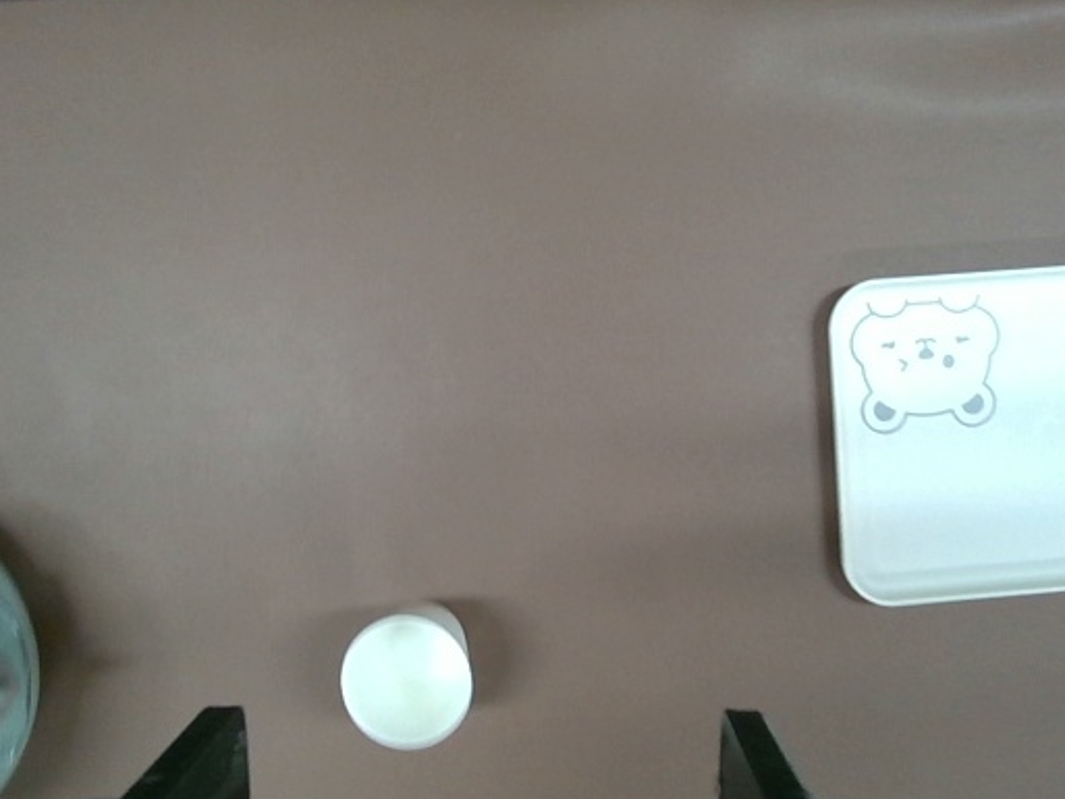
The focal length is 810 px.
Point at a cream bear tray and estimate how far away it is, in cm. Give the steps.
Pixel: (1014, 407)
Opposite edges: (1007, 273), (1029, 591)
Size in pixels = √((1029 − 1007)² + (591 − 273)²) = 319 px
Real size ≈ 22.1 cm
Distance = focal length × real size ÷ size in pixels = 810 × 22.1 ÷ 319 = 56.1 cm
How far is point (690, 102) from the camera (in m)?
0.54
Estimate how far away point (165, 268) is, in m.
0.55
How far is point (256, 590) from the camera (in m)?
0.55
